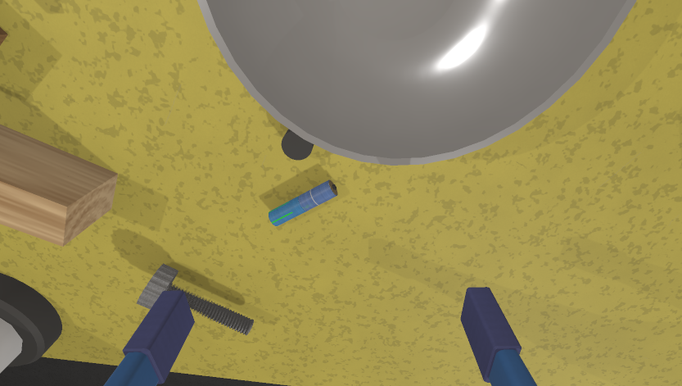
Of the pair the bolt at (195, 302) and the cap at (295, 146), the one farther out is the bolt.
Of the pair the battery at (303, 203) and pixel (394, 356), the one farther out is pixel (394, 356).
Of the pair pixel (285, 8) and the block at (47, 188), the one farther out is the block at (47, 188).
Of the pair pixel (561, 86) and pixel (640, 334), the one farther out is pixel (640, 334).
Of the pair pixel (495, 131) and pixel (549, 329), the one farther out is pixel (549, 329).
From where the picture was taken, pixel (389, 257) is about 8.6 inches away.
